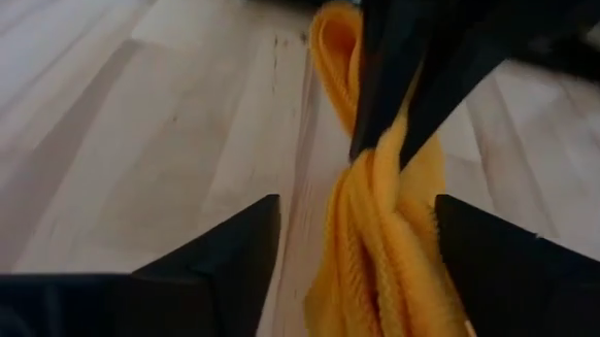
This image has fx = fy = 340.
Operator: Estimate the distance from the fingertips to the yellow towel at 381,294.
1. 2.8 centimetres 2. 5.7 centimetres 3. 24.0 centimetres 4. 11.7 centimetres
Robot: 1
